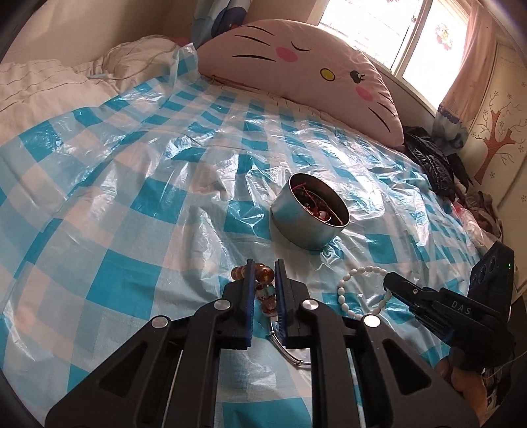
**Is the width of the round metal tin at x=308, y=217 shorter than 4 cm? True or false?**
False.

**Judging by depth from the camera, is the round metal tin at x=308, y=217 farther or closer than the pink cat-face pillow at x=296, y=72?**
Closer.

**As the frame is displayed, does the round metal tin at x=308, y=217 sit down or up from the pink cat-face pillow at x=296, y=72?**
Down.

